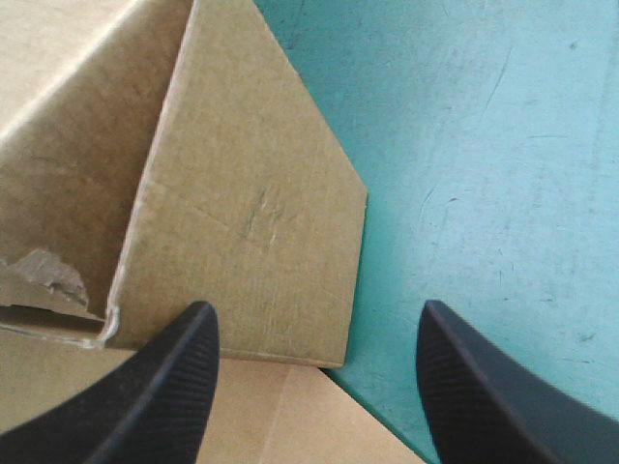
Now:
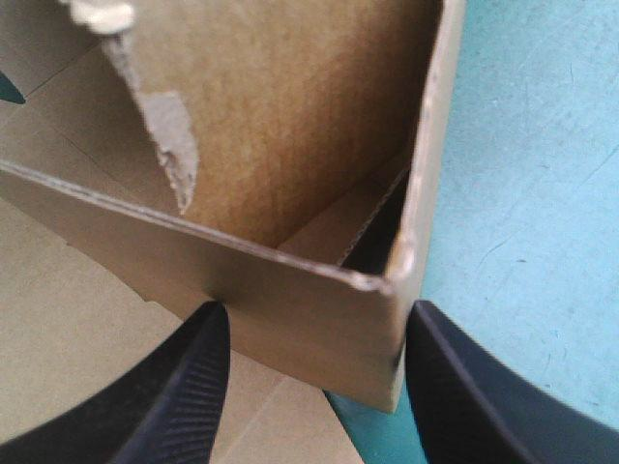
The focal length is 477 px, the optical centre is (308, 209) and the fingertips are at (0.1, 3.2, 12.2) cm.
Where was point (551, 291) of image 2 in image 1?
[485, 216]
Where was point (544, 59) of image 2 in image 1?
[418, 8]
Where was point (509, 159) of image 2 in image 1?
[415, 112]
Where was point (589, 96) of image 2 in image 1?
[467, 28]
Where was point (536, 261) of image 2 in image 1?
[465, 195]
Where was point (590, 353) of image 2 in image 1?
[533, 257]
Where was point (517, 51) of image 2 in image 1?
[394, 9]
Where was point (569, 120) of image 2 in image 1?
[456, 57]
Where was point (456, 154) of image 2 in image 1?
[370, 125]
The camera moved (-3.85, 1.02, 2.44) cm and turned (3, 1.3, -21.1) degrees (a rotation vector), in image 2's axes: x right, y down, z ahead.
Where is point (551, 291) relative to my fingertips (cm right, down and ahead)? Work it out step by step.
Match in image 1: (485, 216)
Lens distortion: small
Without the rotation = (485, 216) rotated by (-3, -1.3, 21.1) degrees = (455, 302)
Shift in x = 455 - 551 = -96 px
Pixels from centre = 455 - 308 = 147 px
Depth = (focal length · move right - pixels from centre · move ahead) / shift = (477 · (-3.85) - 147 · 2.44) / (-96) = (-1836.45 - 358.68) / (-96) = -2195.13 / (-96) = 22.9 cm
Right of the camera = (x - centre x) · depth / focal length = (551 - 308) · 22.9 / 477 = 11.7 cm
Down from the camera = (y - centre y) · depth / focal length = (291 - 209) · 22.9 / 477 = 3.9 cm
Offset = (right, down, depth) - fingertips = (11.7, 3.9, 22.9) - (0.1, 3.2, 12.2) = (11.6, 0.7, 10.7) cm
Is that point where the fingertips would close? no
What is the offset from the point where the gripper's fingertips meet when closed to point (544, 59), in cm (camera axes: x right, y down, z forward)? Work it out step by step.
Match in image 1: (418, 8)
Lens distortion: small
Without the rotation = (418, 8) rotated by (-3, -1.3, 21.1) degrees = (464, 87)
Shift in x = 464 - 544 = -80 px
Pixels from centre = 464 - 308 = 156 px
Depth = (focal length · move right - pixels from centre · move ahead) / shift = (477 · (-3.85) - 156 · 2.44) / (-80) = (-1836.45 - 380.64) / (-80) = -2217.09 / (-80) = 27.7 cm
Right of the camera ≈ 13.6 cm
Down from the camera ≈ -8.7 cm
Offset = (right, down, depth) - fingertips = (13.6, -8.7, 27.7) - (0.1, 3.2, 12.2) = (13.5, -11.9, 15.5) cm
Is that point where the fingertips would close? no
